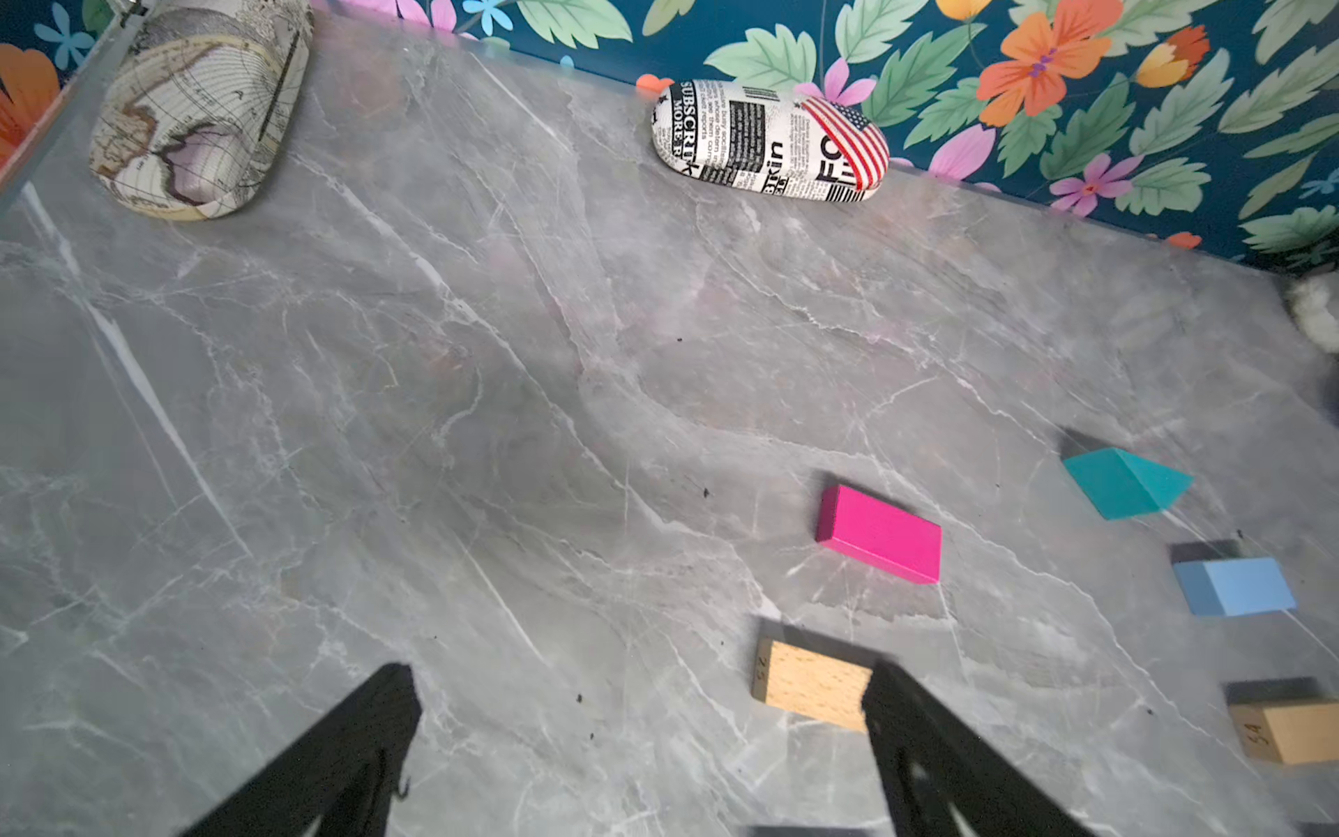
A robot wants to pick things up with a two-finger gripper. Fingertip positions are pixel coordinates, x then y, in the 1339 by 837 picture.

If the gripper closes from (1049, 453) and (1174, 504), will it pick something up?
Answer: Yes

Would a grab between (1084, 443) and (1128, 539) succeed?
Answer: Yes

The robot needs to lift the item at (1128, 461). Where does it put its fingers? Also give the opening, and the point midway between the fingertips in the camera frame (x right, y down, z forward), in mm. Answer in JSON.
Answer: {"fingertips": [[1094, 447], [1142, 530]], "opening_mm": 50, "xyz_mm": [286, 39, 288]}

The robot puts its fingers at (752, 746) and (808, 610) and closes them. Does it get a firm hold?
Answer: Yes

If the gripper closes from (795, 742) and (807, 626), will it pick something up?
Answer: Yes

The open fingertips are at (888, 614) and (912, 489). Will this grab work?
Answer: Yes

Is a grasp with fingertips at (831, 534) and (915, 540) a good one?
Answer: No

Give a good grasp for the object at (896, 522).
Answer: [[868, 587], [879, 490]]

